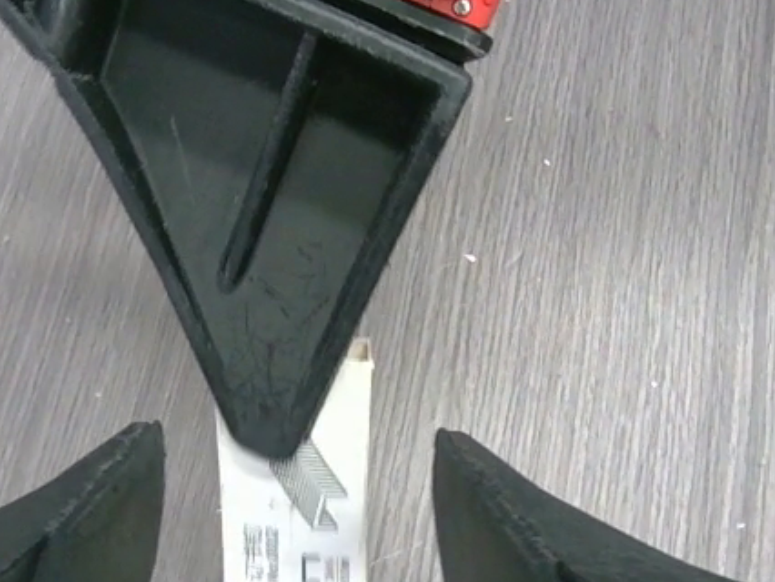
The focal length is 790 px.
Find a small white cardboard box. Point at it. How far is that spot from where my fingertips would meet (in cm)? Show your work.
Where the fingertips would meet: pixel (296, 443), depth ≈ 14.9 cm
Small white cardboard box: pixel (295, 499), depth ≈ 15.4 cm
Ahead = object depth − fingertip depth = 15.4 − 14.9 = 0.5 cm
Right of the fingertips ≈ 0.0 cm
Down from the fingertips ≈ 1.2 cm
Distance = √(ahead² + right² + down²) = √(0.5² + 0.0² + 1.2²) = 1.3 cm
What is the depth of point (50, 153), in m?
0.322
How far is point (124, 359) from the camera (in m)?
0.292
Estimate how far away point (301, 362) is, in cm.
13.7
